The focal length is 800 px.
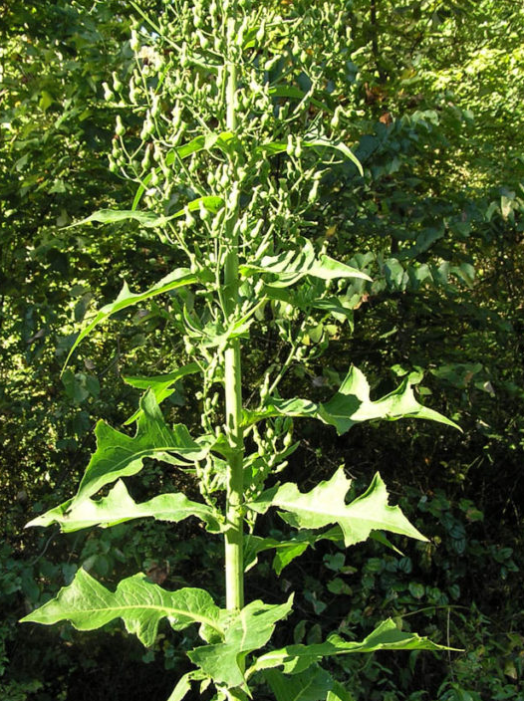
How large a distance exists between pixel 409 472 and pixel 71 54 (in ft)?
9.46

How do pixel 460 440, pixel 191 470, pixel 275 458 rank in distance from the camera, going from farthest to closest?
pixel 460 440
pixel 191 470
pixel 275 458

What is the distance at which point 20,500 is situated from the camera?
3953 mm

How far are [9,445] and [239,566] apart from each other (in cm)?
288

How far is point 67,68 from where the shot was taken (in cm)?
341

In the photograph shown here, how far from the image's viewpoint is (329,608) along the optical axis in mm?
4168

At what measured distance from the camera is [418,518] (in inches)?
171

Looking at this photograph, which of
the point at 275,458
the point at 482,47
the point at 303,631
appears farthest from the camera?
the point at 482,47

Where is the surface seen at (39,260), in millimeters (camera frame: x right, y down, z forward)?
(-1043, -421, 3739)

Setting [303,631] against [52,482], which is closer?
[303,631]

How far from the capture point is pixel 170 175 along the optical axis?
1724mm

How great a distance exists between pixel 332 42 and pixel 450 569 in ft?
10.4

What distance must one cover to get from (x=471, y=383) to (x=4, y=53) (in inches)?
138

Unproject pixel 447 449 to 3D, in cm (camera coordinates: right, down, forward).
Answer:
(114, 61, 491)

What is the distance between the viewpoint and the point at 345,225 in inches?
149

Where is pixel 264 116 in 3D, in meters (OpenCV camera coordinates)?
(0.00, -0.46, 1.61)

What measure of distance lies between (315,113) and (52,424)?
6.38 ft

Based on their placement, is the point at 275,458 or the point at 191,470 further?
the point at 191,470

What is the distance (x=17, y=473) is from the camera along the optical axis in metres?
4.28

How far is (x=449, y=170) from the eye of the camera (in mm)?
4473

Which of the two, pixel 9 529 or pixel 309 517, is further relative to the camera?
pixel 9 529

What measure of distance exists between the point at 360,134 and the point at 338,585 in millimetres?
2105

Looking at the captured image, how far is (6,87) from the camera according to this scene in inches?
155
